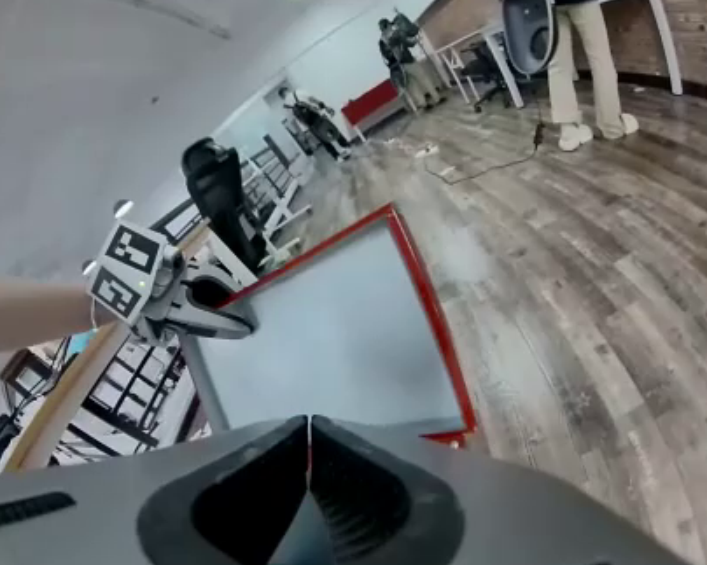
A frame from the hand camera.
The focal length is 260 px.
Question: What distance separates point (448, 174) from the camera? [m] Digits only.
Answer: 1.817

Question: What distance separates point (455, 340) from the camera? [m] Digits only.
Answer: 0.879

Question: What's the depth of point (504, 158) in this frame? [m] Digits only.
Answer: 1.551

